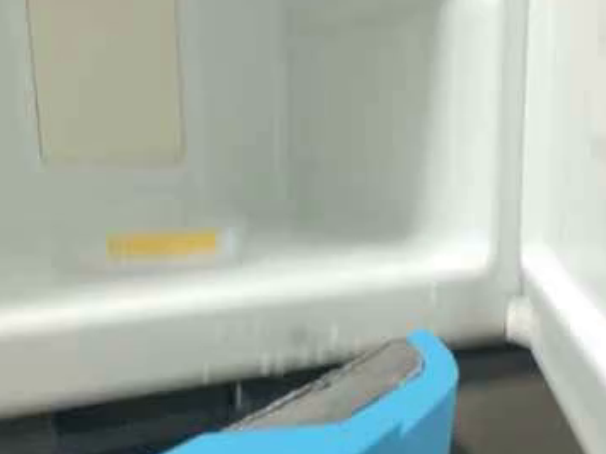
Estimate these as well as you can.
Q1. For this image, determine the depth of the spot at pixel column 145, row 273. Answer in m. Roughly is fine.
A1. 0.34 m.

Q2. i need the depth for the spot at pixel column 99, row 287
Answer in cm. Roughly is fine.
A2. 32 cm.

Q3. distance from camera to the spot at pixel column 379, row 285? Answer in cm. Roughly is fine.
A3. 34 cm.

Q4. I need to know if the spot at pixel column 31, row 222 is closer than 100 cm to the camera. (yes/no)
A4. Yes.

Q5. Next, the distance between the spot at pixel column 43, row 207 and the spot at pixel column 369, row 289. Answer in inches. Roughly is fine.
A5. 11 in.

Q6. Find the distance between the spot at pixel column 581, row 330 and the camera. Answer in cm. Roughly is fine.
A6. 30 cm.

